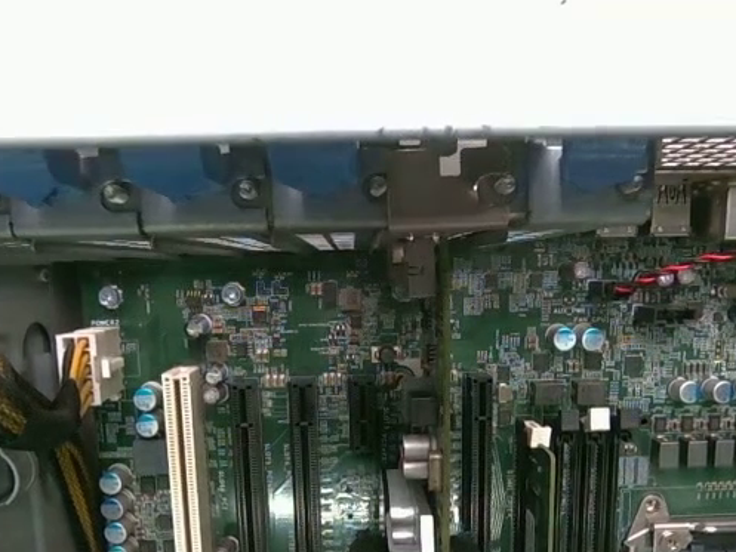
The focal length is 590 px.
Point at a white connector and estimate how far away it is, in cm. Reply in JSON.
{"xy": [104, 339], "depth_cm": 18.8}
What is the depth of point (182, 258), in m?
0.199
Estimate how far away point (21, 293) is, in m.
0.175
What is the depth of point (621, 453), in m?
0.215
